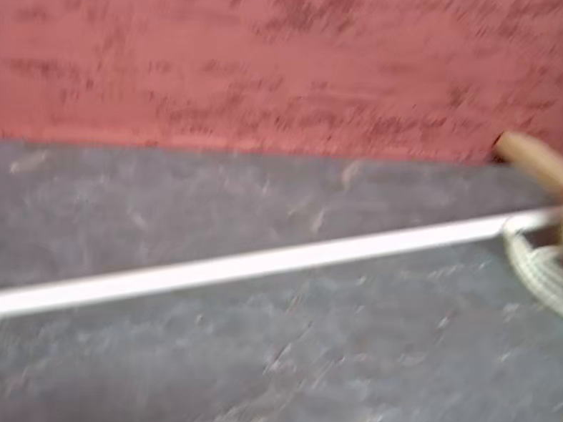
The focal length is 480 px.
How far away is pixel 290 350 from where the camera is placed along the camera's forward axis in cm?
29.5

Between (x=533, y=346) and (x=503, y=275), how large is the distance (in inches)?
2.33

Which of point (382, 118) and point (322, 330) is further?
point (382, 118)

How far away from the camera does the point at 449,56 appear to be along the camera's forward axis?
0.47 metres

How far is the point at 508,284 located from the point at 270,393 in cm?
20.7

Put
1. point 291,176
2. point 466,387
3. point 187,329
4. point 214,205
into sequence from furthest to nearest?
point 291,176
point 214,205
point 466,387
point 187,329

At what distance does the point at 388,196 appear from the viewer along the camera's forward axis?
440 mm

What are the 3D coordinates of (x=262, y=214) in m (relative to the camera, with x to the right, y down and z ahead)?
(-0.018, 0.004, 0.386)

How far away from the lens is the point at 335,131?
19.36 inches

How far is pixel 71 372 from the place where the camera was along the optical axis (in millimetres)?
244

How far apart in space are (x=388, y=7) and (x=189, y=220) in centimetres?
22.4

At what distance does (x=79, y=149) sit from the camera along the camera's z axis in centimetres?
39.9

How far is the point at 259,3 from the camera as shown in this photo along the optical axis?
1.333 ft

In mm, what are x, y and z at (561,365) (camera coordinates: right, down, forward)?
(169, 94, 343)

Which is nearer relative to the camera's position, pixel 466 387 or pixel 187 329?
pixel 187 329

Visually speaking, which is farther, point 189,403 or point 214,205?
point 214,205

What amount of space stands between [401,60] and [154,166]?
0.23 m

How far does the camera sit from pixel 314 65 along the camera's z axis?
44.8 cm

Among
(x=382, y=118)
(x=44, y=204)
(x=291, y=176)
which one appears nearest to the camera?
(x=44, y=204)

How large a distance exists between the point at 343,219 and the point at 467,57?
17.6 centimetres

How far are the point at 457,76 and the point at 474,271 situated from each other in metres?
0.18

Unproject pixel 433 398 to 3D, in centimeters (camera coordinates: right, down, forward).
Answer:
(8.4, 10.3, 29.7)

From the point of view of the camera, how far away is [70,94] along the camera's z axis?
0.41 meters
